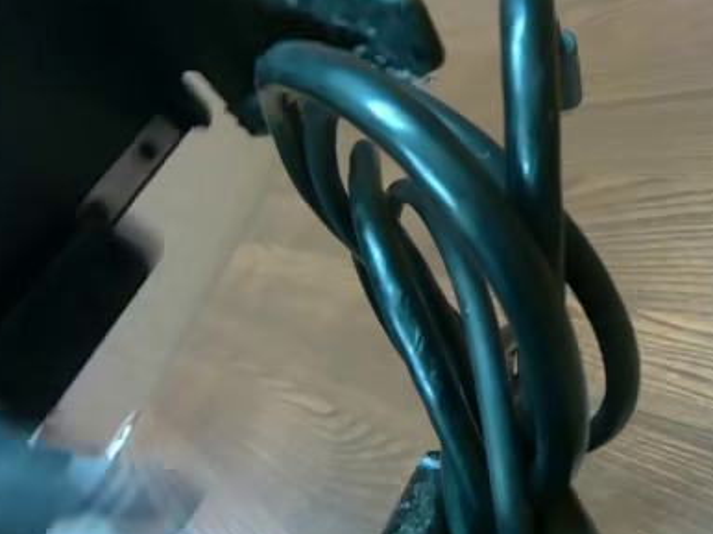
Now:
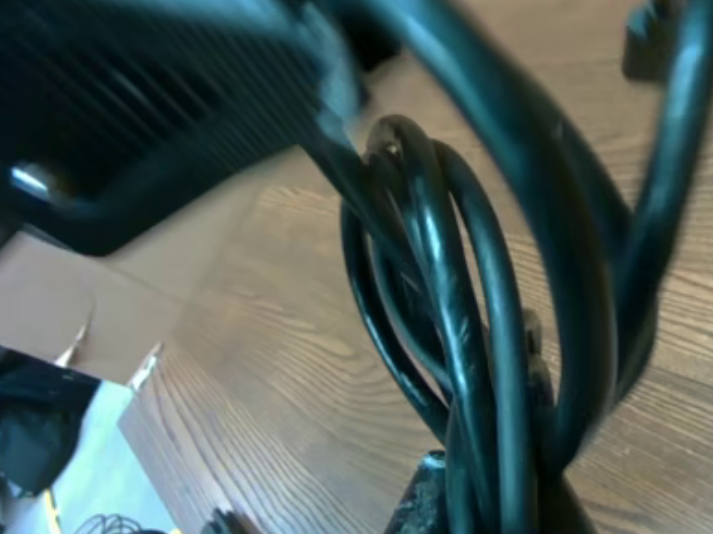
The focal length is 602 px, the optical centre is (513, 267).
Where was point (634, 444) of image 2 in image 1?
[614, 486]
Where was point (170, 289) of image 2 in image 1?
[144, 355]
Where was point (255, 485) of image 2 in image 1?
out of view
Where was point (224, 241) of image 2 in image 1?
[198, 302]
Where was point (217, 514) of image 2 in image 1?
out of view
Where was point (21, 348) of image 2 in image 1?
out of view
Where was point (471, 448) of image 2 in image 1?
on the gripper
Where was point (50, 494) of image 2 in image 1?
out of view
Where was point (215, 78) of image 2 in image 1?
on the gripper
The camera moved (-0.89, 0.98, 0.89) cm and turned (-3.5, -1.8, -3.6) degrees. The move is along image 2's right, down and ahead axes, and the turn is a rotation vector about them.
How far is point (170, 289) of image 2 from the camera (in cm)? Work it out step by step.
Same point in image 1: (144, 355)
Lens distortion: small
Without the rotation = (144, 355) rotated by (3.5, 1.8, 3.6) degrees = (168, 294)
Shift in y = 294 - 289 = 5 px, too small to triangulate
Estimated depth ≈ 91.6 cm
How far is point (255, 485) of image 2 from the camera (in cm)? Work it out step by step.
Same point in image 1: out of view, so can't triangulate
Estimated depth ≈ 61.4 cm
